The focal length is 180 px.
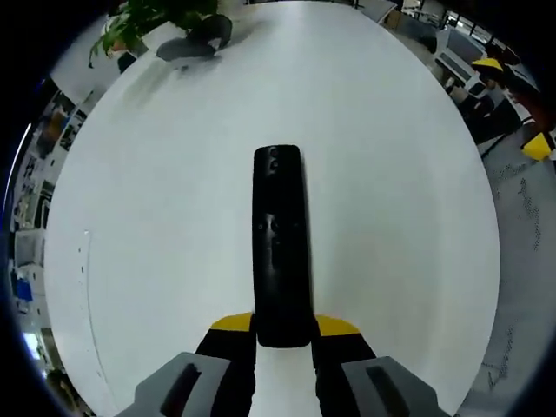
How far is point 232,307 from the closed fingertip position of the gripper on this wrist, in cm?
4.3

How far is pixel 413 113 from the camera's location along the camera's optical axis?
16.3 centimetres

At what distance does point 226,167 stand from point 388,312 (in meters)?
0.186

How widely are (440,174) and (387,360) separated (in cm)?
19.1

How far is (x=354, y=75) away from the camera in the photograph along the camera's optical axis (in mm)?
180

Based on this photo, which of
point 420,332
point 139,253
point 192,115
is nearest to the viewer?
point 420,332

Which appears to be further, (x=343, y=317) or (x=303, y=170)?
(x=303, y=170)

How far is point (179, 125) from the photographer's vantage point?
172 millimetres

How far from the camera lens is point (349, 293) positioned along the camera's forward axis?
0.125 metres

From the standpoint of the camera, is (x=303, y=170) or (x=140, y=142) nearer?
(x=303, y=170)

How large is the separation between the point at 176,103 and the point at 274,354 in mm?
317

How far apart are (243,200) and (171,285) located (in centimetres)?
10.0

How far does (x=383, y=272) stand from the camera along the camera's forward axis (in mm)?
127

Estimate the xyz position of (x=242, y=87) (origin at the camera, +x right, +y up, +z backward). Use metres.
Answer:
(-0.056, 0.170, -0.180)

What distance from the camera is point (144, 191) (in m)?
0.155

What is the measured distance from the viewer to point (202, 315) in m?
0.126

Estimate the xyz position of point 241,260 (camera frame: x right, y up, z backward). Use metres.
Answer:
(-0.035, -0.029, -0.135)

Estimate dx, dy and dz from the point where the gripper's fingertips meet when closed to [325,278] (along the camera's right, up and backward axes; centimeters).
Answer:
(3.0, 0.9, -0.4)

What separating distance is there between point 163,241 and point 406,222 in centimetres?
21.7

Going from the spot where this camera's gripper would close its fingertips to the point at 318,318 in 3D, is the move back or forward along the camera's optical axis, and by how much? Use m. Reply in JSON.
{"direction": "back", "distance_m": 0.028}

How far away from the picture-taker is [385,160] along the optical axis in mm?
148

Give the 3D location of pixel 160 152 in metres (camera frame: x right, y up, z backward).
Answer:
(-0.148, 0.082, -0.165)

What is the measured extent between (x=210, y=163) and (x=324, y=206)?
11.0 centimetres

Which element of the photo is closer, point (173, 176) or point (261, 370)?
point (261, 370)

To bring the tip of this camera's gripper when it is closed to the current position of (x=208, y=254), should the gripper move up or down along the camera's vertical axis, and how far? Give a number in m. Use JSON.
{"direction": "up", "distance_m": 0.024}

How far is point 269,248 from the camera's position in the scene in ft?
0.367

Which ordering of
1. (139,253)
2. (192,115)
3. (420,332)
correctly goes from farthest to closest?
(192,115) > (139,253) > (420,332)
